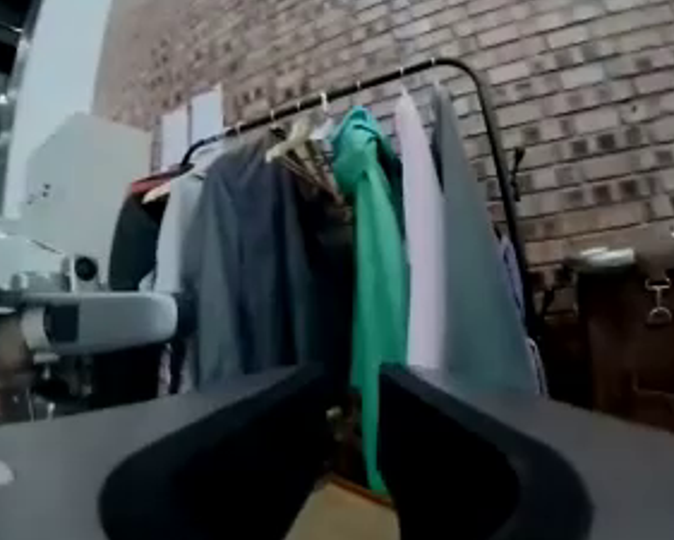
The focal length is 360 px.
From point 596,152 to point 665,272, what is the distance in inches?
21.00

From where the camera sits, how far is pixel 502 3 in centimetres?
81.6

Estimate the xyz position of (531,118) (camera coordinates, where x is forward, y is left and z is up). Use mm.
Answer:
(818, -514, 382)

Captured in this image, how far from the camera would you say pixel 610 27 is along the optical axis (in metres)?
0.674

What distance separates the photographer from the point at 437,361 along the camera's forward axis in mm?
497

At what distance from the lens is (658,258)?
0.364 meters

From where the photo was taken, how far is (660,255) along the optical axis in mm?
362

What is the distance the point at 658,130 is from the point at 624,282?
1.945 feet

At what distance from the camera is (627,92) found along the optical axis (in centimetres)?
68.2

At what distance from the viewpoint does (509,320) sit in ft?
1.490

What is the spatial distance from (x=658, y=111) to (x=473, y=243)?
2.360 feet

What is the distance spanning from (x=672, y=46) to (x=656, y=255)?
752mm

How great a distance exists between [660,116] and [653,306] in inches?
24.75

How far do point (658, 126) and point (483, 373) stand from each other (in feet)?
2.561

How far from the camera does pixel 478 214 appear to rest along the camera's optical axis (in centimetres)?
46.6

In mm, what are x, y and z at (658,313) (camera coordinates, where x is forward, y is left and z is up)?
(380, -411, -77)

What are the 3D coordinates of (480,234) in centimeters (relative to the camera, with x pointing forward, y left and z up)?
(46.4, -19.2, 4.4)

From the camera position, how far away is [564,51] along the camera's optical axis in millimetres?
749
